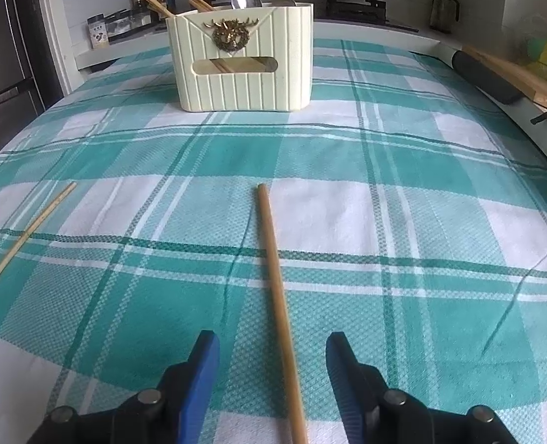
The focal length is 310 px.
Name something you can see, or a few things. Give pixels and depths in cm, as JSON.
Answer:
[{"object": "cream holder", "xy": [244, 58], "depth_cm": 30.0}]

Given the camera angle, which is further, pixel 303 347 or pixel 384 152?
pixel 384 152

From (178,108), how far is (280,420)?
0.38m

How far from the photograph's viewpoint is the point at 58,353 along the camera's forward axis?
0.439ft

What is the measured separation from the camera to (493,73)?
14.99 inches

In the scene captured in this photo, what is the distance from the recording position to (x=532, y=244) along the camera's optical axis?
0.603 feet

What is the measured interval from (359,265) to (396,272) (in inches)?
0.94

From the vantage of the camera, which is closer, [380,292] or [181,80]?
[380,292]

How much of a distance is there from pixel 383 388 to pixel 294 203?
0.16m

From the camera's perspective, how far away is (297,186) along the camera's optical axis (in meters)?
0.23

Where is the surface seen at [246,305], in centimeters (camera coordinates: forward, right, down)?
(16.0, -1.5, 4.5)

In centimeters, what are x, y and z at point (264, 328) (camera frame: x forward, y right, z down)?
(15.0, -0.5, 5.4)

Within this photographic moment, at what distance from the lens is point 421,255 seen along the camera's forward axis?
18.1cm

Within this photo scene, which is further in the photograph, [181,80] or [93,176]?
[181,80]

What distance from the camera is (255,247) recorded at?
19.1 centimetres

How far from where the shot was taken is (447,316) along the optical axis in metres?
0.15

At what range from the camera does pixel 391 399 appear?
69 millimetres

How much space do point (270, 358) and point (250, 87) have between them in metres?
0.29
